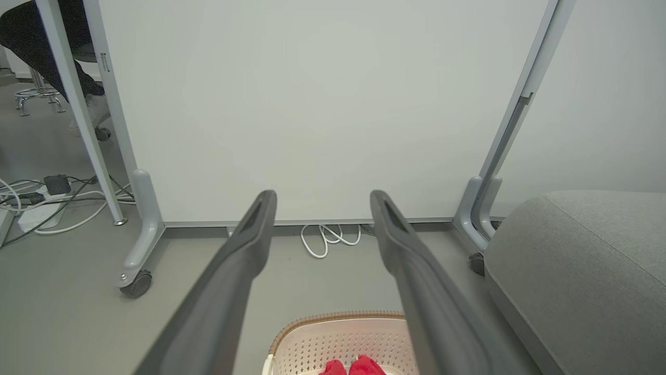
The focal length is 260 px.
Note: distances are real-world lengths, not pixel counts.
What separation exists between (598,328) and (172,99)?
0.885 meters

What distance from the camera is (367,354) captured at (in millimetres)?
483

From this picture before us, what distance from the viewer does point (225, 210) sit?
71.1 cm

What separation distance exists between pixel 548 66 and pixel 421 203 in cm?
49.4

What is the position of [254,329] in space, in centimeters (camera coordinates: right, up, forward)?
(-16.9, -33.0, 54.9)

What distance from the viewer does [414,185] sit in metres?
0.768

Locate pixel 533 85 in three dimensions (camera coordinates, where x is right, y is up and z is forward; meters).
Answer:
(0.538, 0.252, 0.657)

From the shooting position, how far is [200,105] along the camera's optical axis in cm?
56.6

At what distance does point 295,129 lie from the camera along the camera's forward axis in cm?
62.6

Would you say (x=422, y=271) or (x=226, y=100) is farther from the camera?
(x=226, y=100)

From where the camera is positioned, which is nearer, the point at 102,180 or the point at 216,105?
the point at 216,105

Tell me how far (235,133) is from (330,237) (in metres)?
0.438

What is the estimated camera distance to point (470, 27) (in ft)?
1.853

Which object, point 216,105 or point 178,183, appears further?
point 178,183

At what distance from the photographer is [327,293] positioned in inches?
25.62

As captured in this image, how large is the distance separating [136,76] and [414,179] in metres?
0.733

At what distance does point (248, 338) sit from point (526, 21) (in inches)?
37.67

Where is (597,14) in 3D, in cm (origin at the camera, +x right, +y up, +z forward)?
(65.8, 40.9, 57.8)

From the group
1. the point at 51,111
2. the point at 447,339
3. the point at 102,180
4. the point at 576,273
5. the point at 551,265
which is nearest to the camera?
the point at 447,339

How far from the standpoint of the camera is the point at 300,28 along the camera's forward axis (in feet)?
1.708

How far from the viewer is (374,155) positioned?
0.696 m

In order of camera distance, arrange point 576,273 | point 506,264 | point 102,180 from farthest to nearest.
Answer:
point 102,180 > point 506,264 > point 576,273

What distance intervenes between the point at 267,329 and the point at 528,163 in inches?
35.03
